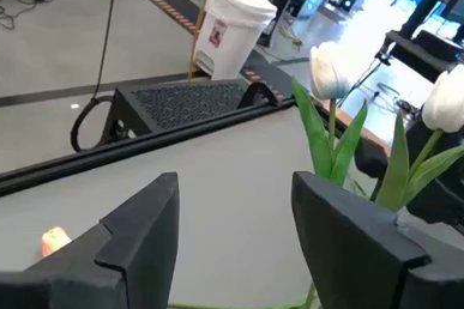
If I rotate the picture 270 degrees clockwise, is the gripper above or below the smooth leaf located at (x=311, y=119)?
Answer:
Below.
Which of the gripper's sides, right or left, faces away from the smooth leaf from the wrist camera's view?
Answer:
Left.
